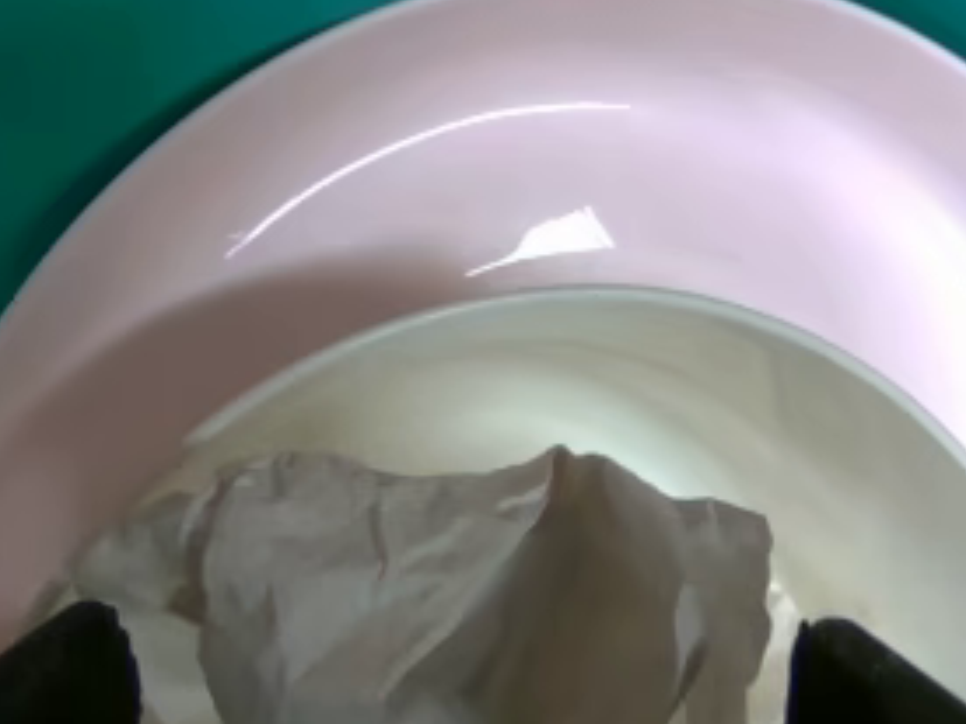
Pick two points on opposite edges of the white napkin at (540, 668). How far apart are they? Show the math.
True span ~ 5.2 cm
Edges: (143, 678), (756, 663)
Span in pixels = sqrt((756 - 143)**2 + (678 - 663)**2) = 613 px
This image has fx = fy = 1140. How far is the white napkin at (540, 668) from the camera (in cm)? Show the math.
Depth = focal length * true span / span in pixels = 1140 * 5.2 / 613 = 9.7 cm
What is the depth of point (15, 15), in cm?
14.3
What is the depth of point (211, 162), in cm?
13.0
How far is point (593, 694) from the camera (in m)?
0.091
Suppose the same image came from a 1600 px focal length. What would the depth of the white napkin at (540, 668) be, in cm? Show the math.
Depth = focal length * true span / span in pixels = 1600 * 5.2 / 613 = 13.6 cm
